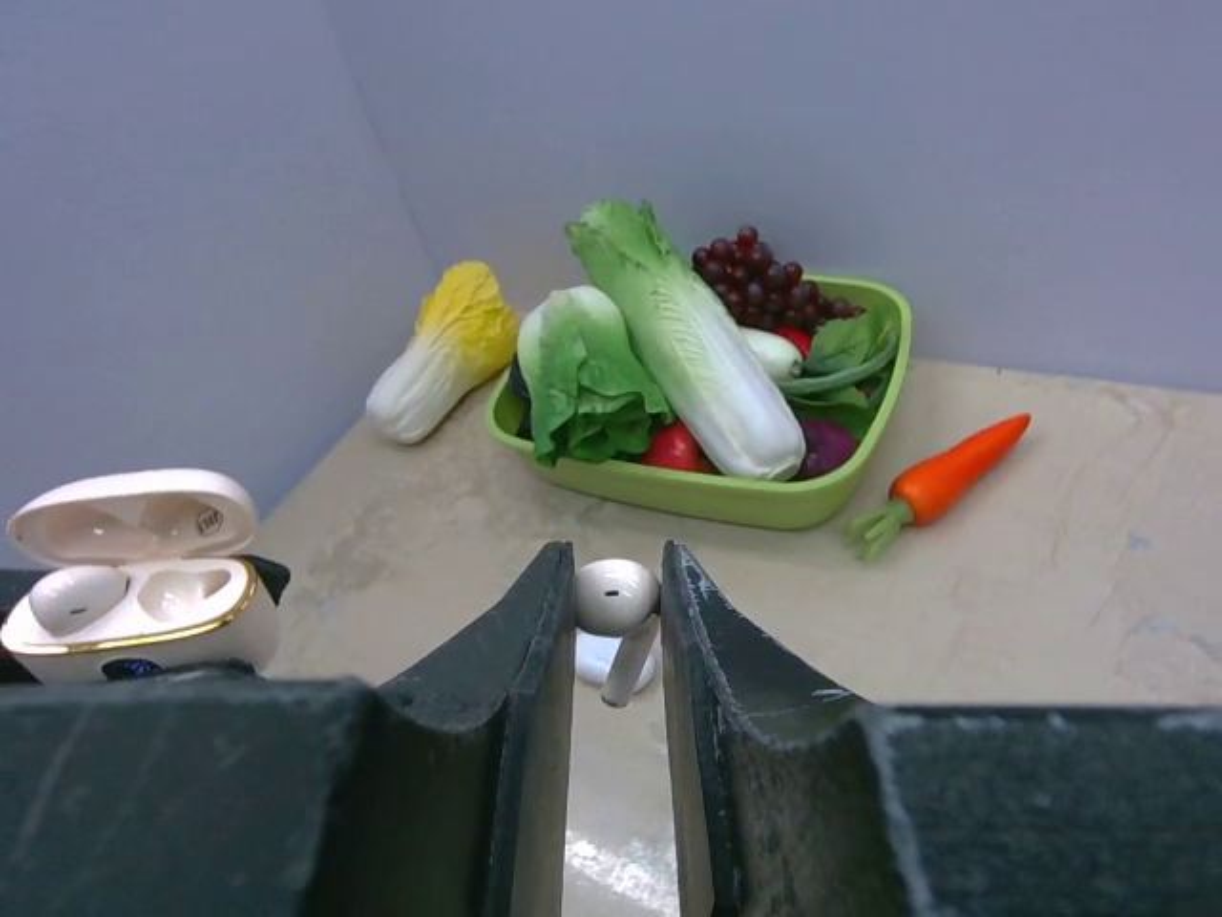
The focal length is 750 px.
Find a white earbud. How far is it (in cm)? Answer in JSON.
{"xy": [73, 597], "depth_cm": 16.5}
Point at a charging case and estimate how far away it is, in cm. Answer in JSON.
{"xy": [193, 606], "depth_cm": 17.2}
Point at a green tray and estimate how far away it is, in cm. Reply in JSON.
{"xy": [766, 505], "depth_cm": 58.1}
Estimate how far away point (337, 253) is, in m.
0.846
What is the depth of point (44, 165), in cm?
59.1
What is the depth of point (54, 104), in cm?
59.1
